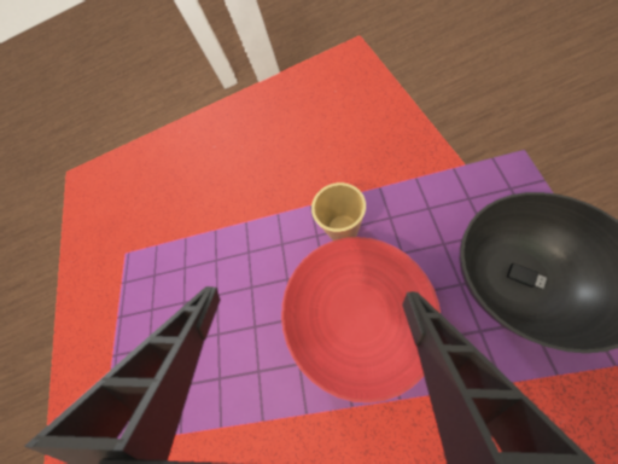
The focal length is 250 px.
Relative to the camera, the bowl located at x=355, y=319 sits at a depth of 32.5 cm.
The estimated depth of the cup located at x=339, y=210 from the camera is 37.1 cm.
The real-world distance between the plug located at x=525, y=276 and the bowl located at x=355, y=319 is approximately 21.0 cm.
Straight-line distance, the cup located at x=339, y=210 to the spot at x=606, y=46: 208.3 cm.
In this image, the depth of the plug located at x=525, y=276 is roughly 29.7 cm.
